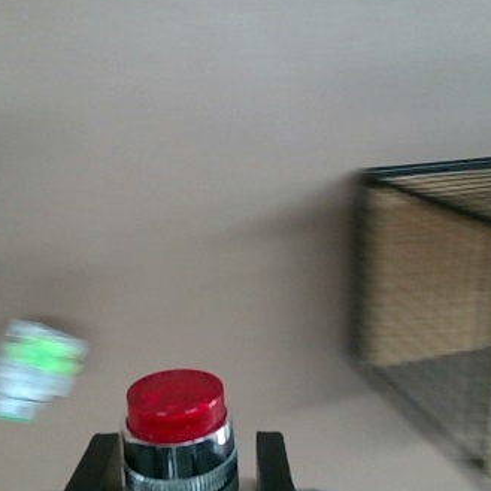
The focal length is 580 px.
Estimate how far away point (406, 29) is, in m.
0.404
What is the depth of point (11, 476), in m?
0.422
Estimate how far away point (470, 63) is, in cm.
42.5
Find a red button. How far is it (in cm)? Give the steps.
Position in the image: (175, 405)
Edge pixels: (129, 405), (224, 405)
Size in the image = 224 - 129 = 95 px
True size ≈ 2.3 cm
Distance from the camera = focal length × true size / size in the image = 580 × 2.3 / 95 = 14.0 cm
